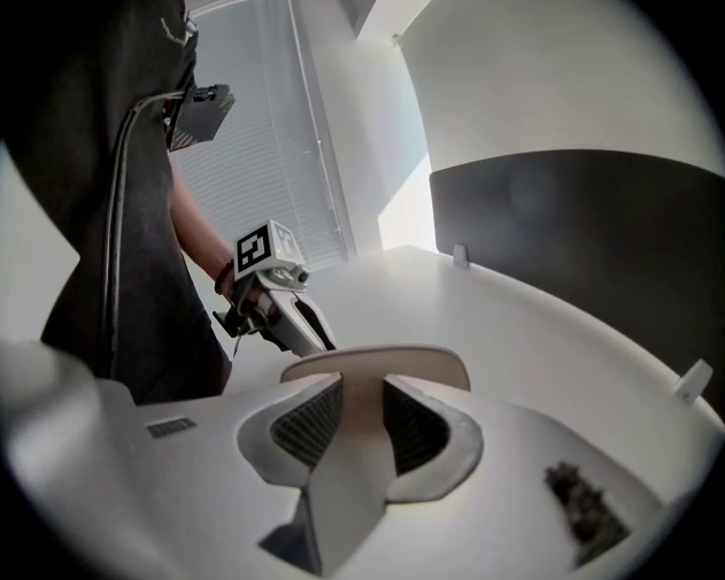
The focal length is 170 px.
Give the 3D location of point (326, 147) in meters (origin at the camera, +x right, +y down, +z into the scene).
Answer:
(-0.132, -0.526, 0.522)

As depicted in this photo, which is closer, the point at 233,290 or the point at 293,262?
the point at 233,290

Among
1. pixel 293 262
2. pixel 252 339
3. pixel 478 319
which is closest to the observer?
pixel 293 262

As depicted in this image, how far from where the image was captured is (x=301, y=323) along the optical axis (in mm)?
181

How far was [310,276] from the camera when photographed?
2.042 ft

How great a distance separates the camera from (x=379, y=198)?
63.9cm

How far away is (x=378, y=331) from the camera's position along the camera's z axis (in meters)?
0.29

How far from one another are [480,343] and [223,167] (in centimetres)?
90.6

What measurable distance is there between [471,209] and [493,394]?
0.36m

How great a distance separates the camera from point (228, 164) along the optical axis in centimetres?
46.0

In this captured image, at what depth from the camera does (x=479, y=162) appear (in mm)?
257

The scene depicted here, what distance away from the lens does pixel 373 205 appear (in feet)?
2.11

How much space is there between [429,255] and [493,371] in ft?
1.43

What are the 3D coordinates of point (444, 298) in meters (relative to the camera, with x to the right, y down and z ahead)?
(0.162, 0.016, 0.324)

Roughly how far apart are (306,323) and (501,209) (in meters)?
0.39

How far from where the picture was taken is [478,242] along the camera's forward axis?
349mm

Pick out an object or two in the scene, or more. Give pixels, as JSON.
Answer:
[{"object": "lid", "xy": [377, 365]}]
